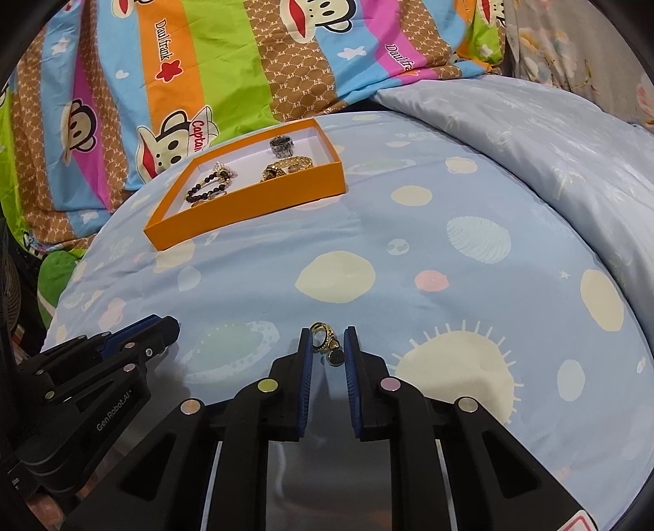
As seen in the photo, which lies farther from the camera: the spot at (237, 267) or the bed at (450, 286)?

The spot at (237, 267)

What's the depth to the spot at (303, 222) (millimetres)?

201 mm

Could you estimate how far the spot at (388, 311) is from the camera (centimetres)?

13.5 cm

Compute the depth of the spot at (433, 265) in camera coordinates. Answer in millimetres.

148 mm

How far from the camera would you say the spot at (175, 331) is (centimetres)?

14.9 cm

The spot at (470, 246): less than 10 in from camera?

Yes

